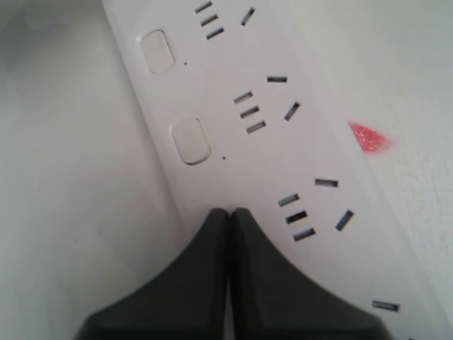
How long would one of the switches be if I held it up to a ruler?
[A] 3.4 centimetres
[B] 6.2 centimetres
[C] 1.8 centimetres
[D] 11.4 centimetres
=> C
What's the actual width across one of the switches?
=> 1.2 centimetres
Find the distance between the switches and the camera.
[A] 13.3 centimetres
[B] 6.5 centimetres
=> A
